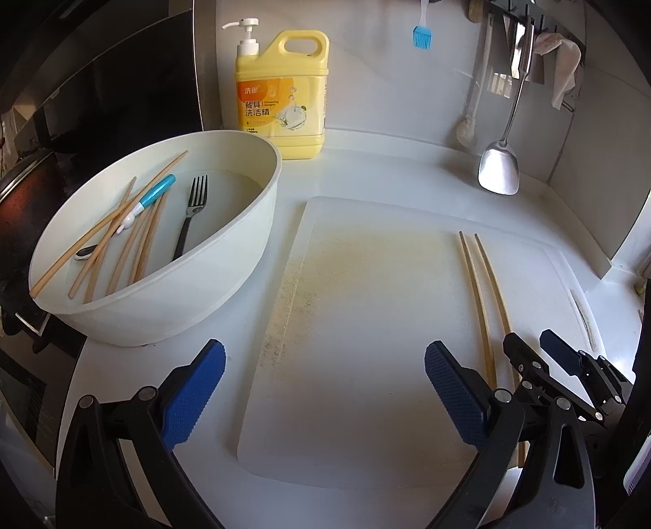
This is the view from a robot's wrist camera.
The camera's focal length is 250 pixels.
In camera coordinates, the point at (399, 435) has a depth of 0.121 m.
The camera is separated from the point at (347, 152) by 0.409 m.
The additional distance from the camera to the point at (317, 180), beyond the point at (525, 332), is 0.160 m.
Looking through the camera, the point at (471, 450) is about 0.109 m away.
